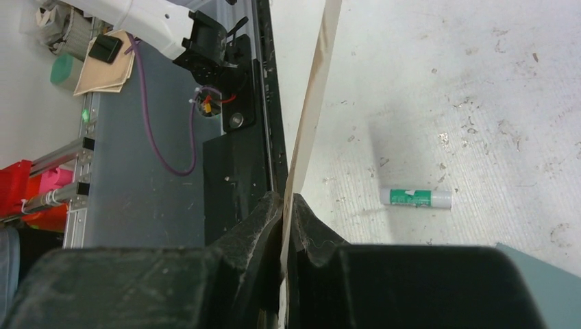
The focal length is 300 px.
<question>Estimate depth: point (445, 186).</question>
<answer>roughly 36.4 centimetres</answer>
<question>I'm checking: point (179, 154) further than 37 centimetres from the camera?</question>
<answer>yes</answer>
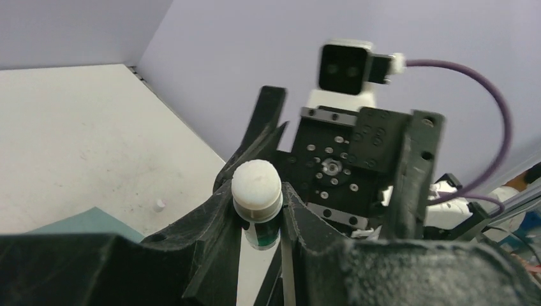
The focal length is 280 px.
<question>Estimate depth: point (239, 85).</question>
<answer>roughly 82.9 centimetres</answer>
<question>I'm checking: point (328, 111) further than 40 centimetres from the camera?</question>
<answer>no</answer>
